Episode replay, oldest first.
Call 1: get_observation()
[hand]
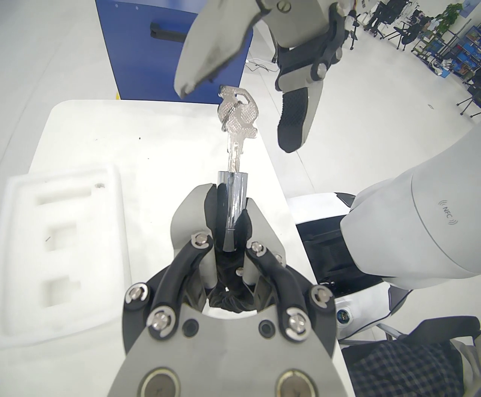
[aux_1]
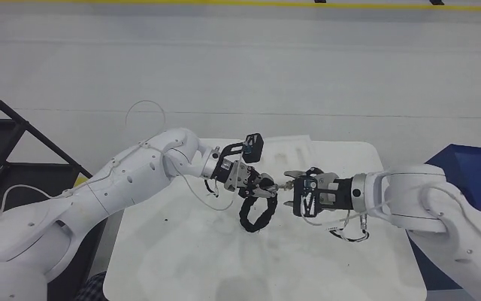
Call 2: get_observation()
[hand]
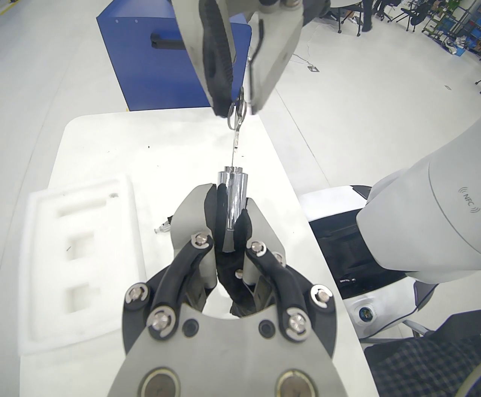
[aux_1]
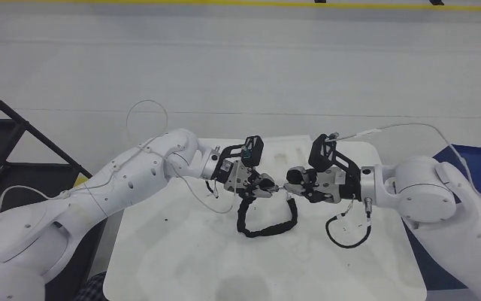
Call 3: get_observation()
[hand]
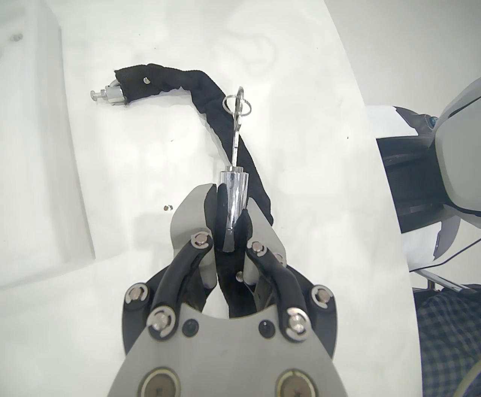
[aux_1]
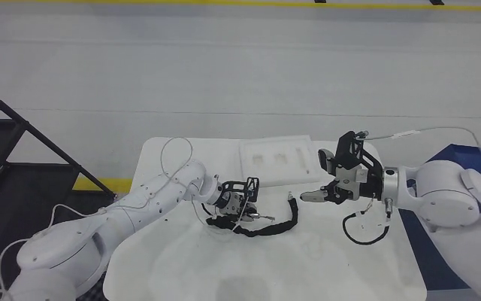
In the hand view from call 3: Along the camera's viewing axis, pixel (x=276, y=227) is 8.1 in out.
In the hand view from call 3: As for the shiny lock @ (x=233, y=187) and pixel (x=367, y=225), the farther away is pixel (x=367, y=225).
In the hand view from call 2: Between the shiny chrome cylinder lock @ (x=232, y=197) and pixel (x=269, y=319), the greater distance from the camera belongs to the shiny chrome cylinder lock @ (x=232, y=197).
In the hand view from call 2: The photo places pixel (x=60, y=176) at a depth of 16.4 in.
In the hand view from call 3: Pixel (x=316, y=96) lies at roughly 9.5 in from the camera.
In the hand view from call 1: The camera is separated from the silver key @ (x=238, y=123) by 4.2 in.
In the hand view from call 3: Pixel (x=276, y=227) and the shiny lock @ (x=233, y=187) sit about 4.7 in from each other.
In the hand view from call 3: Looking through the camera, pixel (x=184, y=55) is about 8.7 in away.
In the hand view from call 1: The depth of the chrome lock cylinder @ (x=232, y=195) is 4.1 in.
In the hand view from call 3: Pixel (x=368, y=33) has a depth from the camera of 46.6 in.
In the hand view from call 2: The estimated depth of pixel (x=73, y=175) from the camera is 16.7 in.
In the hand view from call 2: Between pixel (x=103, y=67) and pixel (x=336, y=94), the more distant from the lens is pixel (x=336, y=94).
